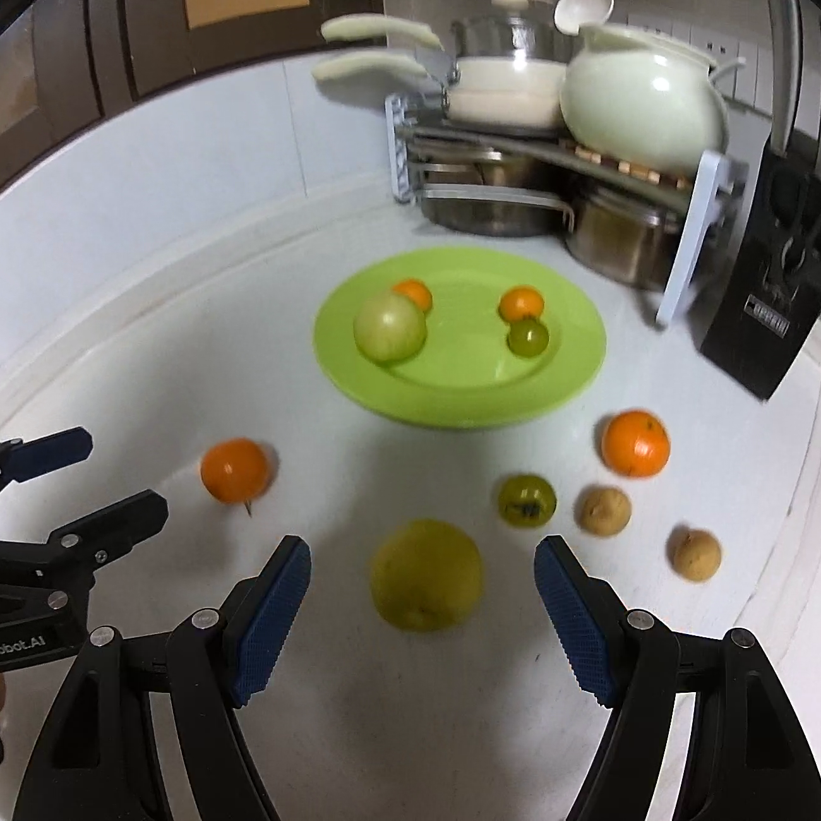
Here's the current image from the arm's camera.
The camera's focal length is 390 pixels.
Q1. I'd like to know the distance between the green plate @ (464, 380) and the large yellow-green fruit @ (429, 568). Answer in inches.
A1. 5.7

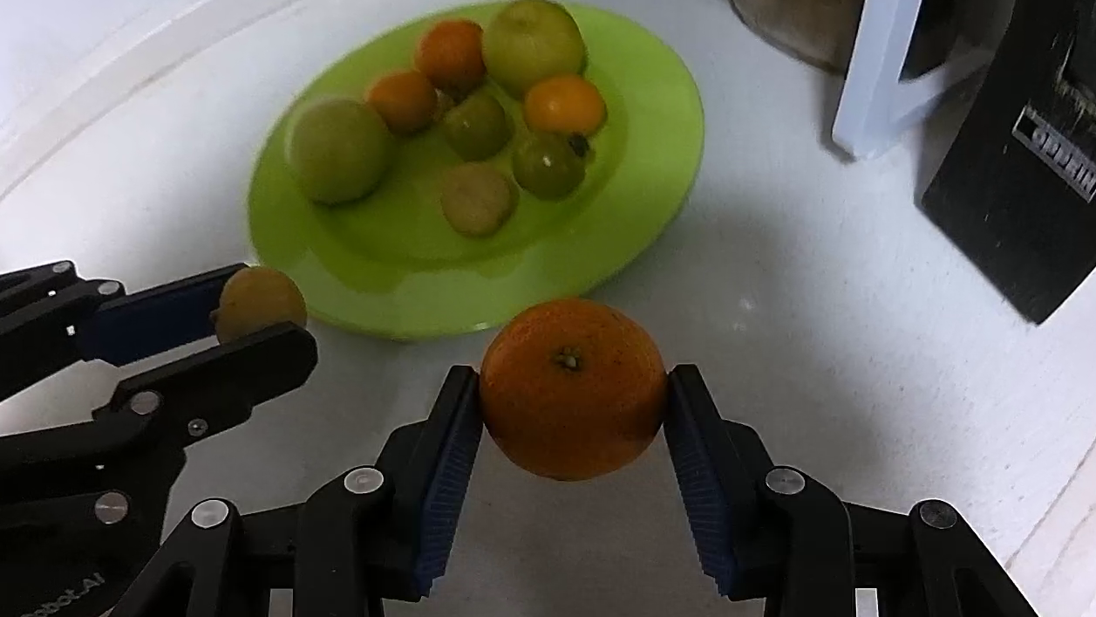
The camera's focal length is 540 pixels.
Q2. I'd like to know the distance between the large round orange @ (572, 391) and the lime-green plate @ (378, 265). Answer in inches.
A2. 5.2

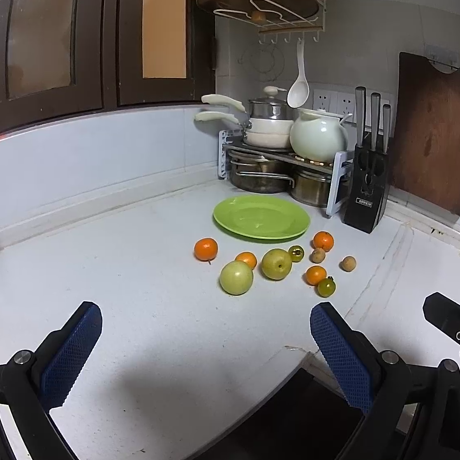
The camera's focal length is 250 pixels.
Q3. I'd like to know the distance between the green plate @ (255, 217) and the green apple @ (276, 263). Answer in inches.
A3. 9.0

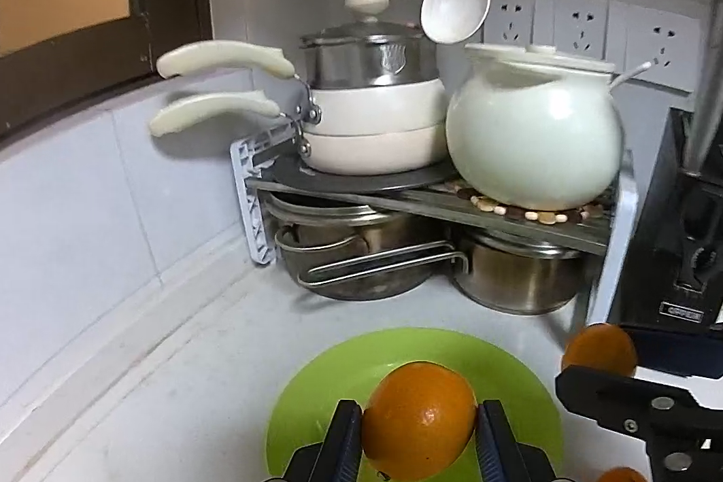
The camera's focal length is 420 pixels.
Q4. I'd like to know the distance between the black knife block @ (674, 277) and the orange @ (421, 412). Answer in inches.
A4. 12.1

